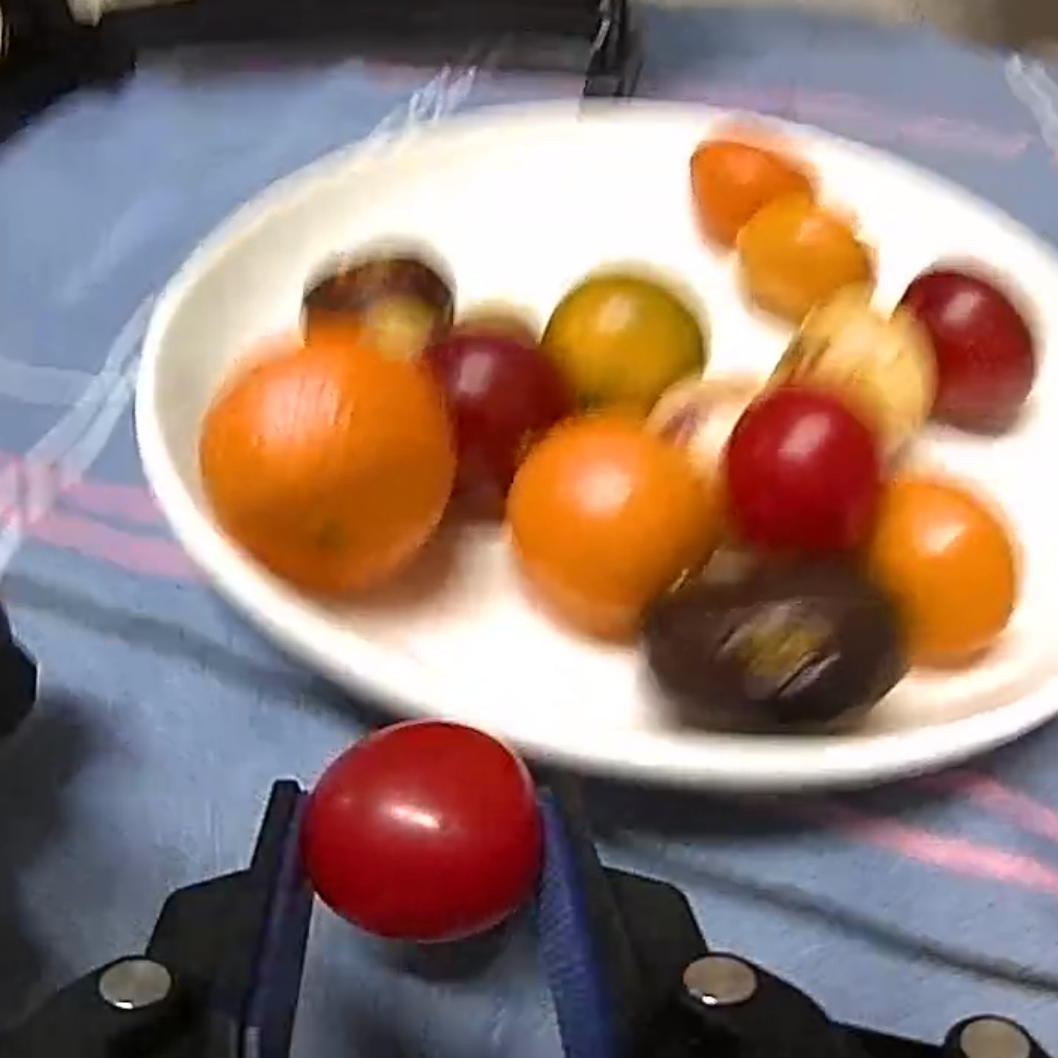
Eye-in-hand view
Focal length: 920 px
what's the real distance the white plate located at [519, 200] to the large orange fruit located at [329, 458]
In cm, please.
18 centimeters
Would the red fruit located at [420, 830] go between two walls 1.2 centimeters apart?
no
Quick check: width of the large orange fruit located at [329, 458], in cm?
4 centimeters
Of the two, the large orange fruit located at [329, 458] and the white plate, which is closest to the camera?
the large orange fruit
